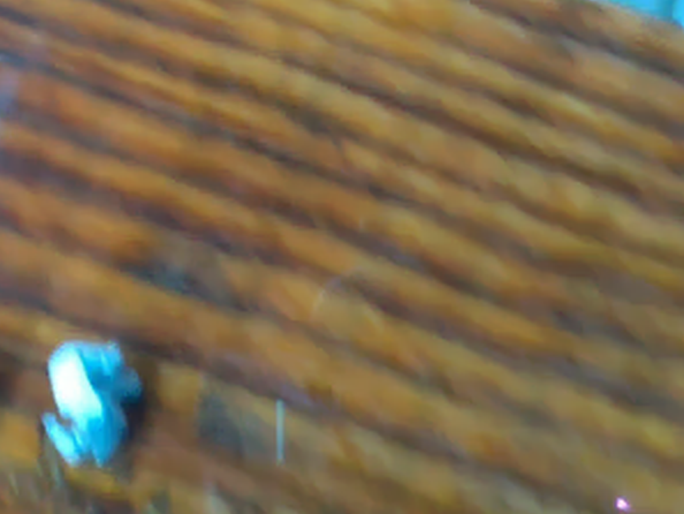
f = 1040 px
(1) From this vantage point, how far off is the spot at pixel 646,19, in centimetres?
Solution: Around 32.3cm.
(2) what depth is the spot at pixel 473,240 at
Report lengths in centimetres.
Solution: Around 32.4cm.
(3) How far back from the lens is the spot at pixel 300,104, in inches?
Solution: Around 12.9in.
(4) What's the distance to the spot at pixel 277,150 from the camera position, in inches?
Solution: Around 12.9in.
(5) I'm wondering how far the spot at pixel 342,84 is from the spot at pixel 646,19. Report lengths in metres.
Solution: Around 0.095m.
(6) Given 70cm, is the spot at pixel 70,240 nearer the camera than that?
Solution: Yes.
